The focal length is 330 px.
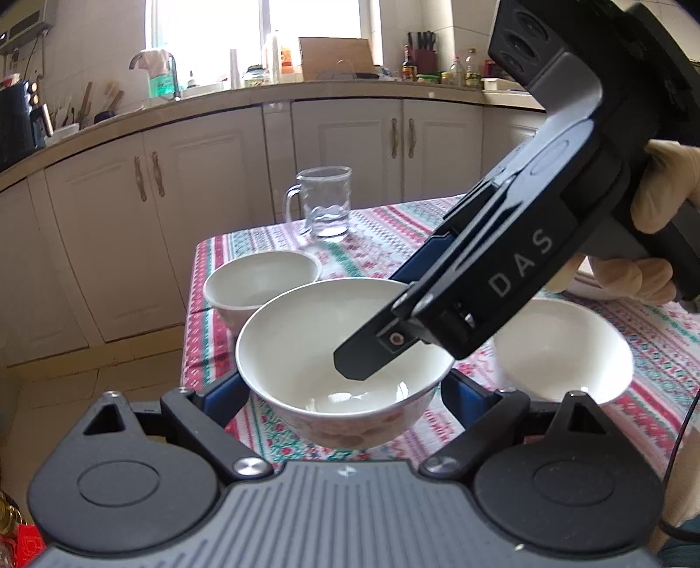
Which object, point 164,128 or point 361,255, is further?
point 164,128

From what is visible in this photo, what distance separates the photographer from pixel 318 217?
453mm

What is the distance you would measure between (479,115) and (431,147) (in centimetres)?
26.9

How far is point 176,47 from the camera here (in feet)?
3.19

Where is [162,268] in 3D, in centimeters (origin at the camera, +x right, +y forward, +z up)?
(-59.8, 93.7, 8.6)

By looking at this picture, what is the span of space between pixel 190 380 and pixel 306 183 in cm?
29.5

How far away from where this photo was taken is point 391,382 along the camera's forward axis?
0.18 meters

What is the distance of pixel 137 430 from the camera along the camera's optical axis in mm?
66

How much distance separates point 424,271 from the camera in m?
0.19

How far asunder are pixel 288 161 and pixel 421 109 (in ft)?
1.64

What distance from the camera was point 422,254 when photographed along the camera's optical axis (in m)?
0.19

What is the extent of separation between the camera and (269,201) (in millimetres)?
974

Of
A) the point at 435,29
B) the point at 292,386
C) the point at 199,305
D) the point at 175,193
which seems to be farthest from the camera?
the point at 435,29

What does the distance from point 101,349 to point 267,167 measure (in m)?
0.91

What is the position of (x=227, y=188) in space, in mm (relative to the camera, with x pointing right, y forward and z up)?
(-360, 904, 320)

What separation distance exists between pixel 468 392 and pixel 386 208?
1.654 feet

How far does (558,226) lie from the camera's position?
0.06m

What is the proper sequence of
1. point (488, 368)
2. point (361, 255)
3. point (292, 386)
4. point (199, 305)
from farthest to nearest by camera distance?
point (361, 255)
point (199, 305)
point (488, 368)
point (292, 386)

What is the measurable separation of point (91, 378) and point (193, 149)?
0.93 metres

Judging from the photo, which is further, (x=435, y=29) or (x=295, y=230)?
(x=435, y=29)

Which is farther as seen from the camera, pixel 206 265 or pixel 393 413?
pixel 206 265

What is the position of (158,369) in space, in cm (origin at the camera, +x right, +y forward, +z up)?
(-67.3, 100.5, -26.9)

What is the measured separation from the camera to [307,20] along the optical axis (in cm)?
111.8
